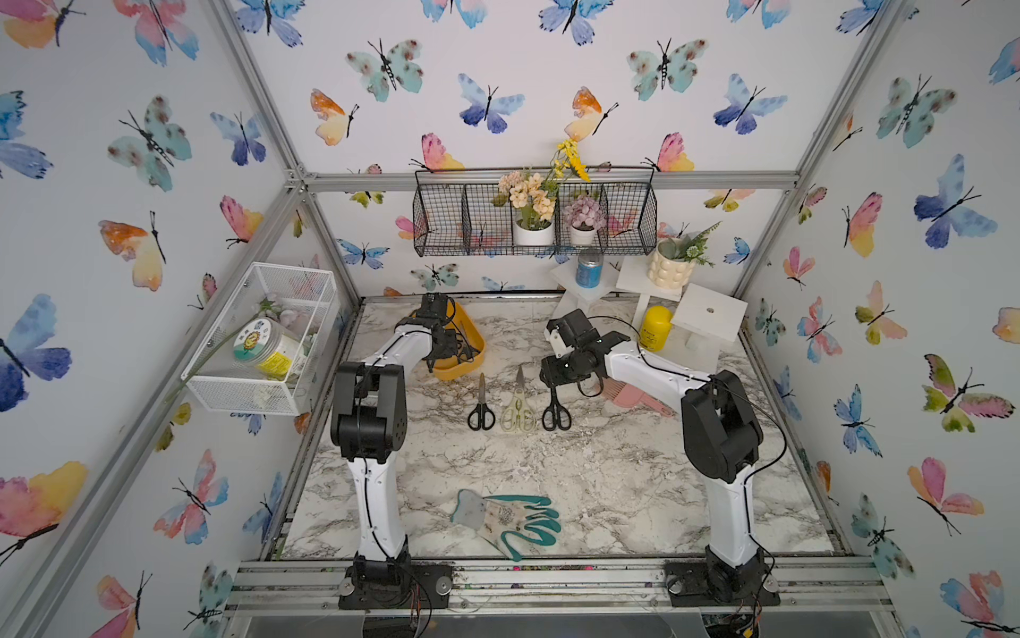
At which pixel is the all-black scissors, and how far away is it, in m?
(554, 416), 0.983 m
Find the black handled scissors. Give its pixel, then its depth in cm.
(483, 416), 98.3 cm
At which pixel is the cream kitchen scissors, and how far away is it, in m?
(519, 413), 0.983 m
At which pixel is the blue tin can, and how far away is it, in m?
(590, 264), 0.986 m
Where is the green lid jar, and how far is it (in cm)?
(255, 339), 65.2 cm
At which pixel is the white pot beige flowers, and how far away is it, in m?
(534, 196), 0.821 m
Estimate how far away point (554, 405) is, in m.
1.000
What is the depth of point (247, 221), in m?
0.822
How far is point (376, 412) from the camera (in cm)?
56.6
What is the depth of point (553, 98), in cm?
84.9
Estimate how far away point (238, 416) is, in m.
0.791
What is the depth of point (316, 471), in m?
0.898
